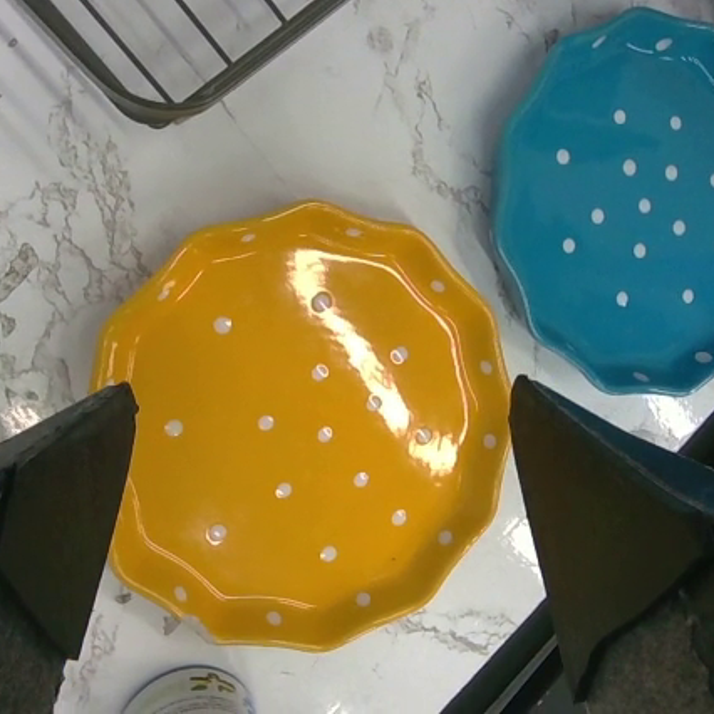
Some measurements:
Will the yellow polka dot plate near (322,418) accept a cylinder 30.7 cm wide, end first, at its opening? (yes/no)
no
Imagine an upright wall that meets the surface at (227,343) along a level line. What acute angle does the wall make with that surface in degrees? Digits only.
88
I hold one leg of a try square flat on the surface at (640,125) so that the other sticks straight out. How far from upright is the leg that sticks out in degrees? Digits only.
2
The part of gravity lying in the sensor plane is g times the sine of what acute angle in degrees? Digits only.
21
